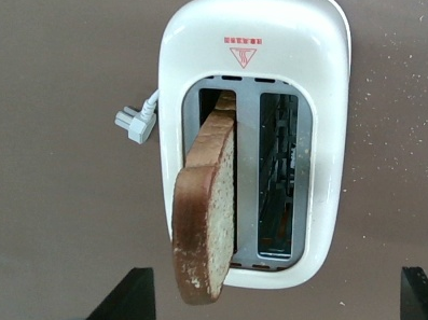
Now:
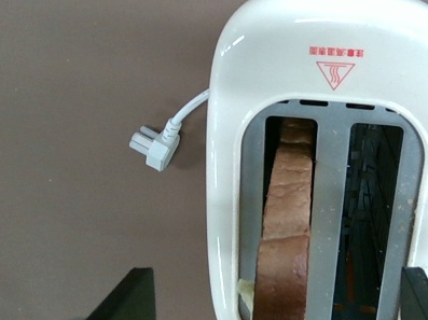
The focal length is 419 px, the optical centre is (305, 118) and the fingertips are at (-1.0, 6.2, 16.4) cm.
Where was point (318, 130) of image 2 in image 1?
[237, 98]
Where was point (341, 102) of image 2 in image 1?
[250, 77]
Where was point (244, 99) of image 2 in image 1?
[181, 75]
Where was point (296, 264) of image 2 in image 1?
[202, 181]
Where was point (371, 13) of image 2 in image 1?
[266, 13]
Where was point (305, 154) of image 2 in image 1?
[230, 117]
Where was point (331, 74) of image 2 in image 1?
[240, 57]
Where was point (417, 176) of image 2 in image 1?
[310, 131]
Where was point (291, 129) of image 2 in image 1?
[225, 100]
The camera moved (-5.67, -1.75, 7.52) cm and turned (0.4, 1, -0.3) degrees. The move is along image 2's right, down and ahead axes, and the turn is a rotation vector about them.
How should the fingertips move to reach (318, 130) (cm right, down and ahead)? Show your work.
Same point in image 1: (237, 98)
Lens distortion: small
With the camera's turn undone = (237, 98) rotated by (-0.4, -1, 0.3) degrees = (230, 100)
Parallax in x = 230 - 318 = -88 px
Pixels from centre = 230 - 305 = -75 px
Depth = (focal length * move right - pixels from centre * move ahead) / parallax = (419 * (-5.67) - (-75) * 7.52) / (-88) = (-2375.73 - (-564)) / (-88) = -1811.73 / (-88) = 20.6 cm
Right of the camera = (x - centre x) * depth / focal length = (318 - 305) * 20.6 / 419 = 0.6 cm
Down from the camera = (y - centre y) * depth / focal length = (130 - 118) * 20.6 / 419 = 0.6 cm
Offset = (right, down, depth) - fingertips = (0.6, 0.6, 20.6) - (-1.0, 6.2, 16.4) = (1.6, -5.6, 4.2) cm
Is that point where the fingertips would close? no
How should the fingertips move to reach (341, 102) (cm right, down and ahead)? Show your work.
Same point in image 1: (250, 77)
Lens distortion: small
With the camera's turn undone = (250, 77) rotated by (-0.4, -1, 0.3) degrees = (243, 80)
Parallax in x = 243 - 341 = -98 px
Pixels from centre = 243 - 305 = -62 px
Depth = (focal length * move right - pixels from centre * move ahead) / parallax = (419 * (-5.67) - (-62) * 7.52) / (-98) = (-2375.73 - (-466.24)) / (-98) = -1909.49 / (-98) = 19.5 cm
Right of the camera = (x - centre x) * depth / focal length = (341 - 305) * 19.5 / 419 = 1.7 cm
Down from the camera = (y - centre y) * depth / focal length = (102 - 118) * 19.5 / 419 = -0.7 cm
Offset = (right, down, depth) - fingertips = (1.7, -0.7, 19.5) - (-1.0, 6.2, 16.4) = (2.7, -6.9, 3.1) cm
Is that point where the fingertips would close? no
